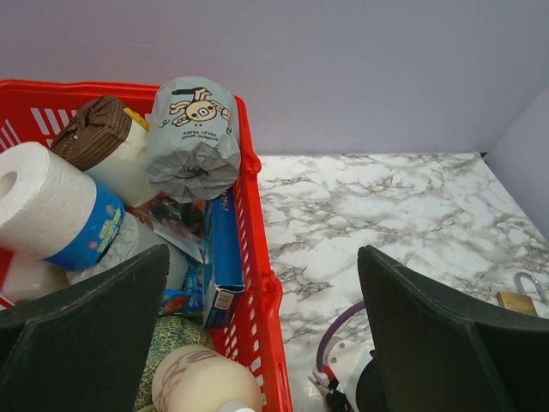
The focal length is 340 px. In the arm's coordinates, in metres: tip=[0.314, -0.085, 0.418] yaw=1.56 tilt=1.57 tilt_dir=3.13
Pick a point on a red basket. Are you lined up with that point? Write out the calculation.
Red basket: pixel (35, 107)
Where the gripper would land, going straight down: (229, 365)
Error right in the image ≈ -0.280 m
Error up in the image ≈ 0.300 m
Image right, in the arm's axes = (cos(yaw), sin(yaw)) = (cos(1.56), sin(1.56)) = (0.011, 1.000)
Image up, in the arm's axes = (-sin(yaw), cos(yaw)) = (-1.000, 0.011)
Move = error right · image right + error up · image up = -0.280 · (0.011, 1.000) + 0.300 · (-1.000, 0.011) = (-0.303, -0.277) m
New position = tip + move = (0.314, -0.085) + (-0.303, -0.277) = (0.011, -0.362) m
Distance to move = √((-0.303)² + (-0.277)²) = 0.411 m
Lined up (within 0.02 m)? 0.411 ≥ 0.02, so no
